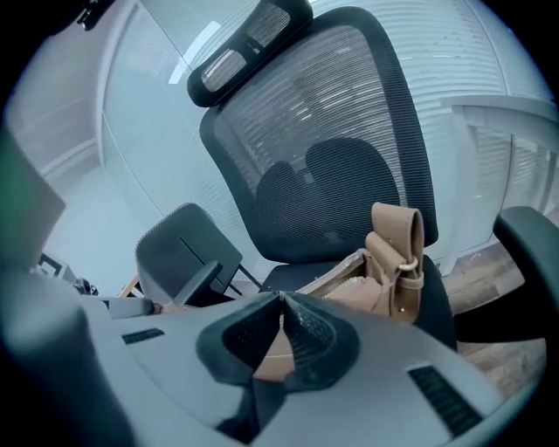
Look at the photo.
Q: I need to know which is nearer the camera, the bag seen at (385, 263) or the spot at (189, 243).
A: bag seen at (385, 263)
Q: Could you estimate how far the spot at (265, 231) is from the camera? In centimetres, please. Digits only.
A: 36.9
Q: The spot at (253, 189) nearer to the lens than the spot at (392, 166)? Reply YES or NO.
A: NO
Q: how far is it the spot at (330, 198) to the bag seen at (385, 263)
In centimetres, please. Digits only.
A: 19.4
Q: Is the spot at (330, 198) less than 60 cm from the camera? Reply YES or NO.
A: YES
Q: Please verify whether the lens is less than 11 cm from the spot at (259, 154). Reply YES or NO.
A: NO
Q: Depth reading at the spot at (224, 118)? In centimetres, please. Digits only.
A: 28.2
